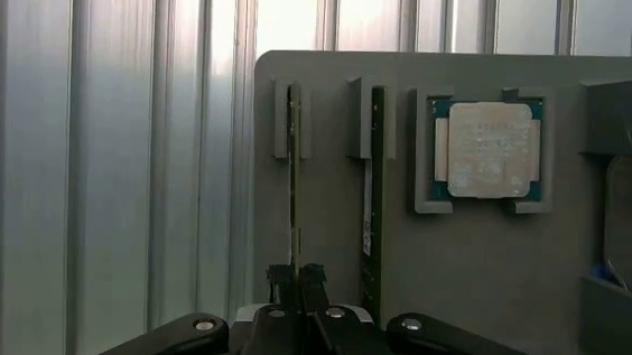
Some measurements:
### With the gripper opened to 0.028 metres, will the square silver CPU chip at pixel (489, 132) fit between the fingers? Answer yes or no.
No

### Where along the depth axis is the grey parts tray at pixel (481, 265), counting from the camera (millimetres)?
Around 212 millimetres

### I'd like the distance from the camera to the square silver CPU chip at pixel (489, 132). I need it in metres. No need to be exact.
Around 0.20 metres

